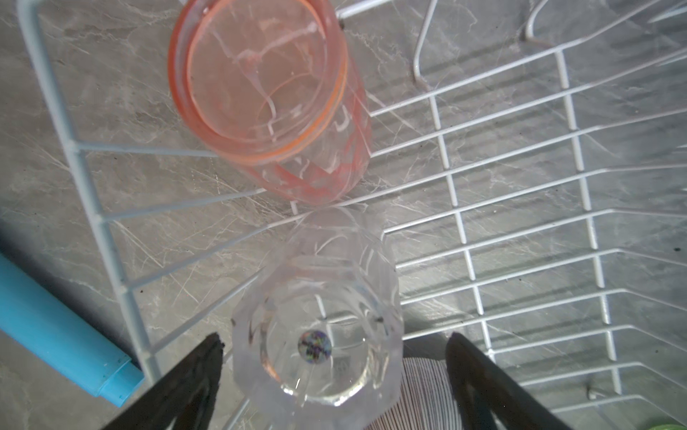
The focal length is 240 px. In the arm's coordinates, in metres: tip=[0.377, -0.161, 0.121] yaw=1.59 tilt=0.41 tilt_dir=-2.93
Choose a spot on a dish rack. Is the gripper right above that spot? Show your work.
Dish rack: at (599, 397)
Going straight down, the gripper lands at: (332, 350)
Offset right in the picture ~ 0.208 m
Offset up in the picture ~ -0.097 m
Picture right, in the arm's axes = (cos(yaw), sin(yaw)) = (cos(1.59), sin(1.59)) = (-0.019, 1.000)
Picture up, in the arm's axes = (-sin(yaw), cos(yaw)) = (-1.000, -0.019)
Move = offset right * picture right + offset up * picture up = 0.208 * (-0.019, 1.000) + (-0.097) * (-1.000, -0.019) = (0.093, 0.210) m
Target = tip + move = (0.377, -0.161) + (0.093, 0.210) = (0.470, 0.049) m
Length of the move = sqrt(0.093**2 + 0.210**2) = 0.230 m
Lined up (within 0.02 m)? 0.230 >= 0.02, so no
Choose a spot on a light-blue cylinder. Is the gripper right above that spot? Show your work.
Light-blue cylinder: at (118, 373)
Going straight down, the gripper lands at: (332, 350)
Offset right in the picture ~ -0.192 m
Offset up in the picture ~ -0.087 m
Picture right, in the arm's axes = (cos(yaw), sin(yaw)) = (cos(1.59), sin(1.59)) = (-0.019, 1.000)
Picture up, in the arm's axes = (-sin(yaw), cos(yaw)) = (-1.000, -0.019)
Move = offset right * picture right + offset up * picture up = -0.192 * (-0.019, 1.000) + (-0.087) * (-1.000, -0.019) = (0.091, -0.190) m
Target = tip + move = (0.377, -0.161) + (0.091, -0.190) = (0.468, -0.351) m
Length of the move = sqrt(0.091**2 + (-0.190)**2) = 0.211 m
Lined up (within 0.02 m)? 0.211 >= 0.02, so no
